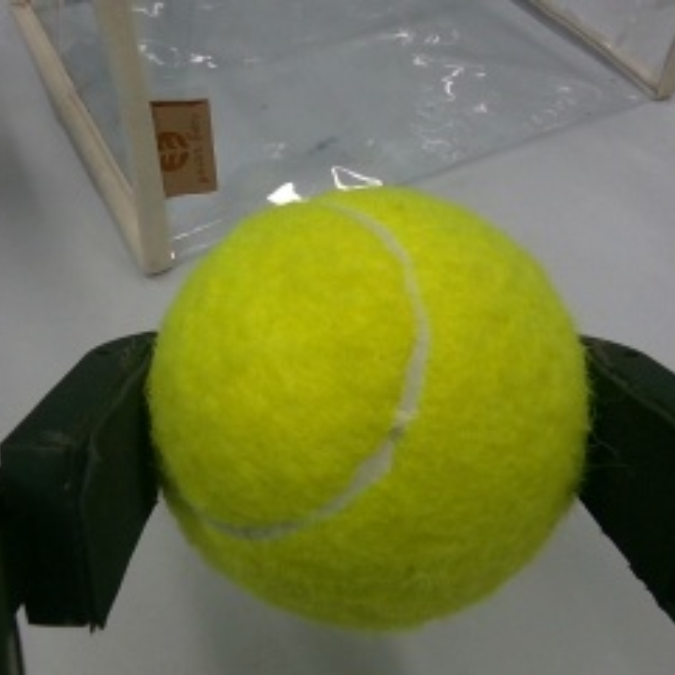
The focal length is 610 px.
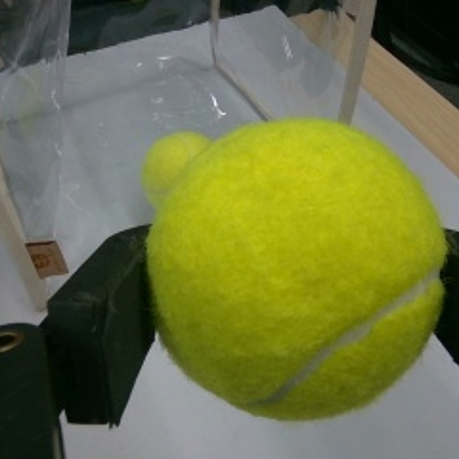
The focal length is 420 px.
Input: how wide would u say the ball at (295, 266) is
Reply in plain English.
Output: For the ball at (295, 266), the width is 2 in.
